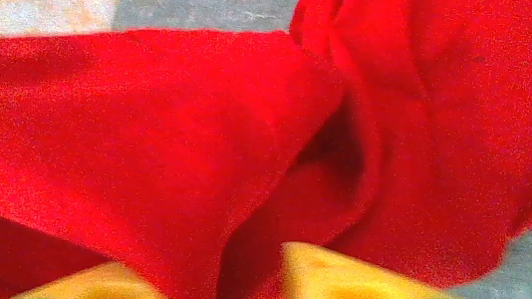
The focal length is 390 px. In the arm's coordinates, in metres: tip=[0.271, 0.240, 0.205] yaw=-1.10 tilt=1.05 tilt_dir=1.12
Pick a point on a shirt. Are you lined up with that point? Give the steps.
Shirt: pixel (162, 138)
Going straight down, the gripper lands at: (466, 249)
Error right in the image ≈ -0.017 m
Error up in the image ≈ 0.031 m
Image right, in the arm's axes = (cos(yaw), sin(yaw)) = (cos(-1.10), sin(-1.10)) = (0.454, -0.891)
Image up, in the arm's axes = (-sin(yaw), cos(yaw)) = (0.891, 0.454)
Move = error right × image right + error up × image up = -0.017 × (0.454, -0.891) + 0.031 × (0.891, 0.454) = (0.020, 0.029) m
Goal = tip + move = (0.271, 0.240) + (0.020, 0.029) = (0.291, 0.269) m
Length of the move = √(0.020² + 0.029²) = 0.035 m
Lined up (within 0.02 m)? 0.035 ≥ 0.02, so no
